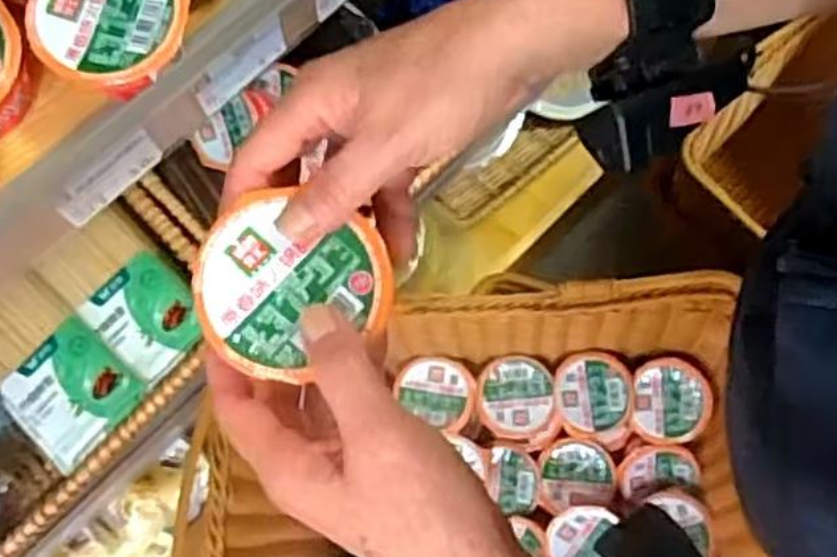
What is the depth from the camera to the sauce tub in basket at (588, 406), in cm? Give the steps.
Opposite edges: (608, 352), (609, 451)
Physical size across the line of sight ≈ 9.7 cm
Size in pixels = √((609 - 608)² + (451 - 352)²) = 99 px
Focal length ≈ 860 px
Depth = focal length × physical size / size in pixels = 860 × 9.7 / 99 = 84.3 cm
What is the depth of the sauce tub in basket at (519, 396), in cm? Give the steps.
Opposite edges: (529, 356), (529, 449)
Physical size across the line of sight ≈ 9.0 cm
Size in pixels = 449 - 356 = 93 px
Depth = focal length × physical size / size in pixels = 860 × 9.0 / 93 = 83.2 cm
